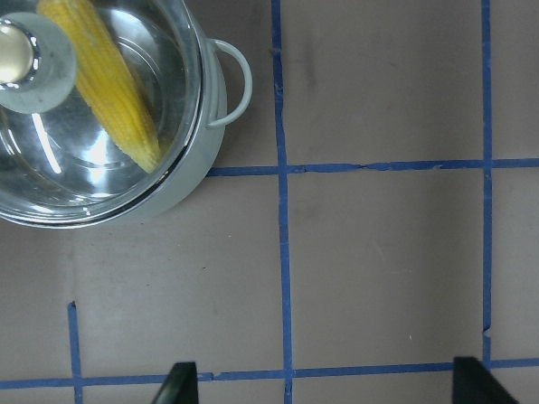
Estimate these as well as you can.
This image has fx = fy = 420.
With 200 millimeters more along my pointing direction, would I still be short of the beige-topped knob?
no

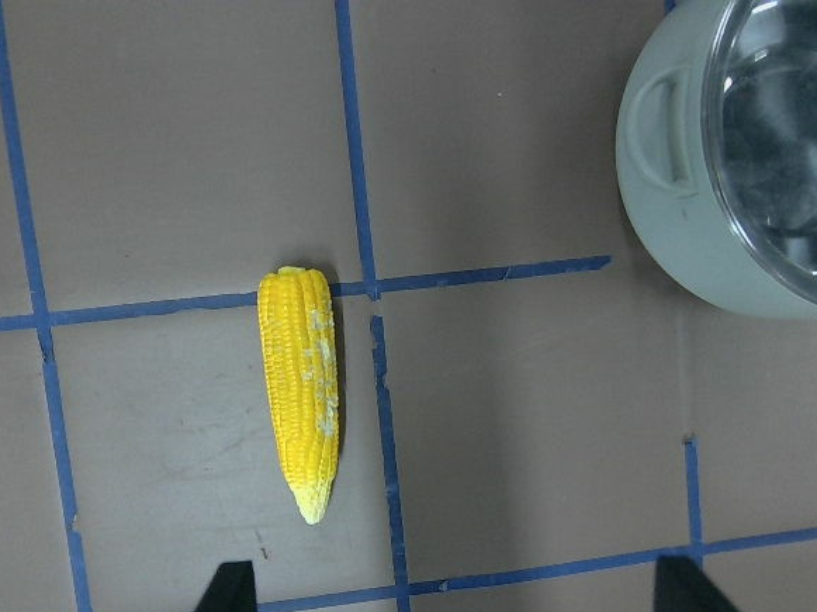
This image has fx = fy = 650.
With 500 millimeters more along my pointing direction, would I still be short of the corn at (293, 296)?
no

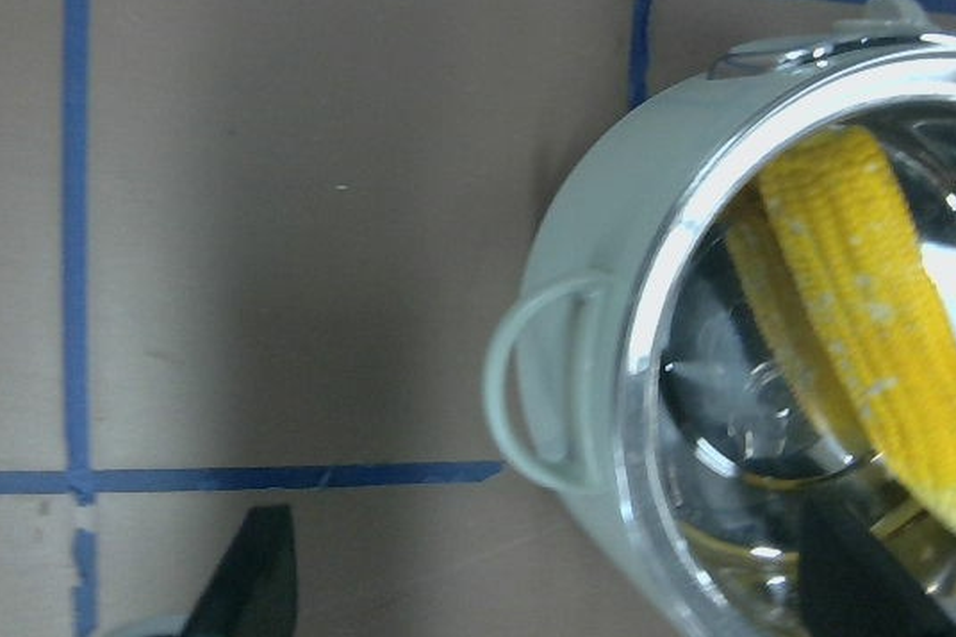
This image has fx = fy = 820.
With 100 millimeters more along my pointing direction, would I still be short of the corn at (837, 213)?
yes

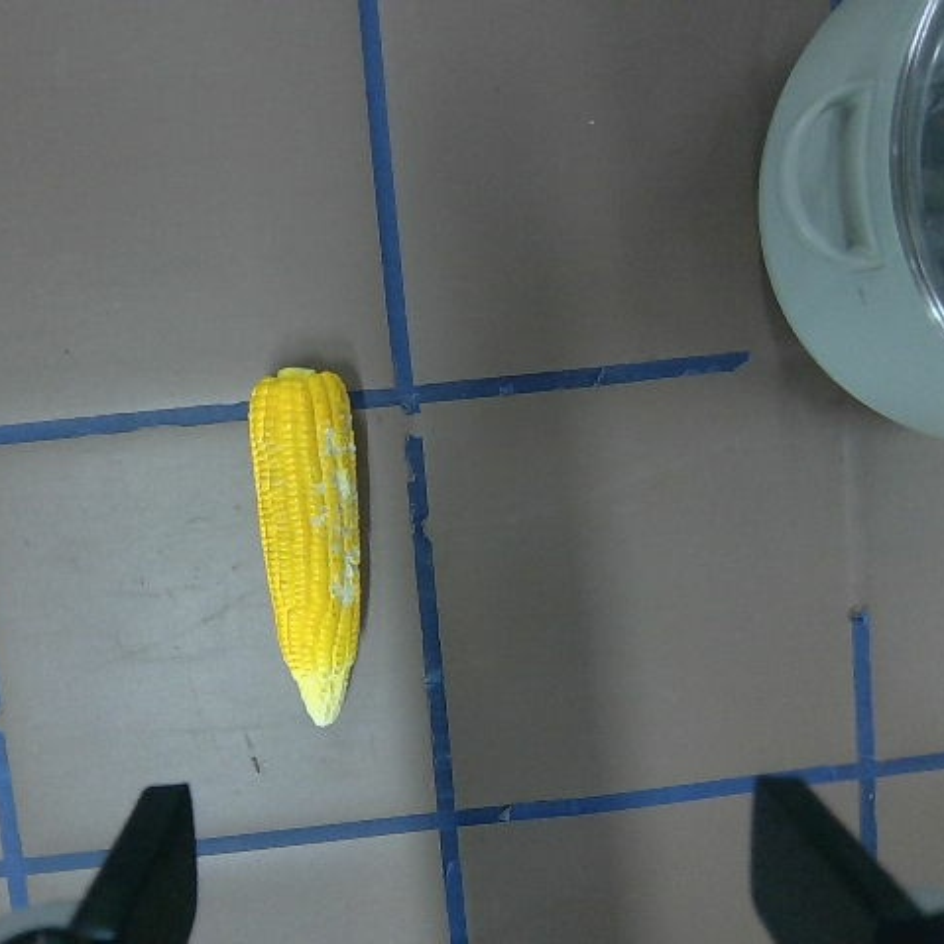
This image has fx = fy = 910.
With 130 millimeters more along my pointing direction, would I still be short of the corn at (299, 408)?
yes

